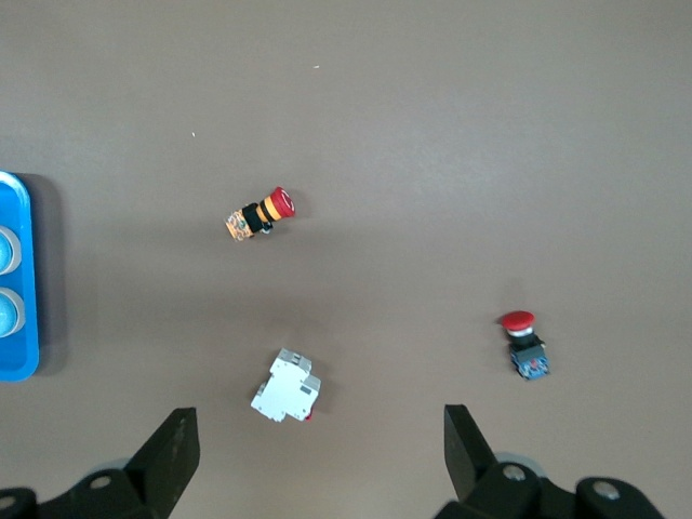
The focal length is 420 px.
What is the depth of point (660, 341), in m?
0.518
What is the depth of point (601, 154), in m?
0.484
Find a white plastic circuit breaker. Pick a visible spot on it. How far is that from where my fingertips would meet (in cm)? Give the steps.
Where the fingertips would meet: pixel (320, 413), depth ≈ 16.4 cm
White plastic circuit breaker: pixel (285, 385), depth ≈ 51.0 cm
Forward = object depth − fingertip depth = 51.0 − 16.4 = 34.6 cm
Right of the fingertips ≈ -6.5 cm
Down from the fingertips ≈ 9.2 cm
Total distance = √(forward² + right² + down²) = √(34.6² + (-6.5)² + 9.2²) = 36.4 cm
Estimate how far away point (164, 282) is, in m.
0.530
